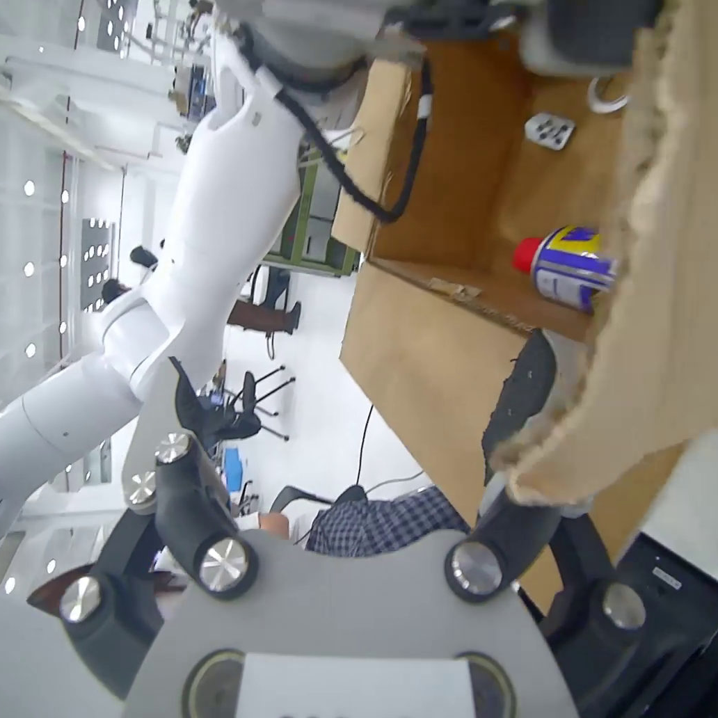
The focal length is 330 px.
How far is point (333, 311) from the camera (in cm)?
244.6
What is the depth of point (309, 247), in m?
2.037
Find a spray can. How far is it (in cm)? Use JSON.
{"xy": [568, 266], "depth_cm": 24.3}
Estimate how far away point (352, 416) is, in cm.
211.4
